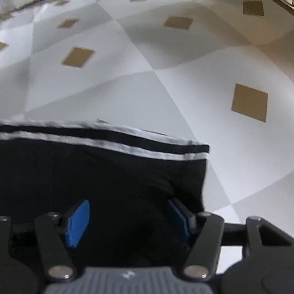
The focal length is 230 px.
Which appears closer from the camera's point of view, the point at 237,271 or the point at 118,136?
the point at 237,271

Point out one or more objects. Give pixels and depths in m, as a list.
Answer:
- diamond-patterned worktop (153, 55): 0.297 m

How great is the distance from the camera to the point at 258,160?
207 mm

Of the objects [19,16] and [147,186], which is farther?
[19,16]

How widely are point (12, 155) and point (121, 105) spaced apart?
0.124 metres

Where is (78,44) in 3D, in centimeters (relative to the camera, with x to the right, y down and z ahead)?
(-11.1, -17.1, 34.5)

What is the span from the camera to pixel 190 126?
230 millimetres

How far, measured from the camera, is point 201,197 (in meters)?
0.184

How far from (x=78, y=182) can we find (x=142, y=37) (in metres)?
0.246

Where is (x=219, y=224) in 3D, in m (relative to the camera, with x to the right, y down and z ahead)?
(0.031, 0.032, 0.090)

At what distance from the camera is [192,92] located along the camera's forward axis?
10.09 inches

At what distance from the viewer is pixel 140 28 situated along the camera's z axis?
34.2 centimetres

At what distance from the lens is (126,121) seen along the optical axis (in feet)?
0.749

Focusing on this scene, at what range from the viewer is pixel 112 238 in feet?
0.489

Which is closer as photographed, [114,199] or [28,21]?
[114,199]

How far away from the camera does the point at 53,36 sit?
39.5cm

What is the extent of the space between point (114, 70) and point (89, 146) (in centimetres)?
12.8

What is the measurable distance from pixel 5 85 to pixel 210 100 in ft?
1.026
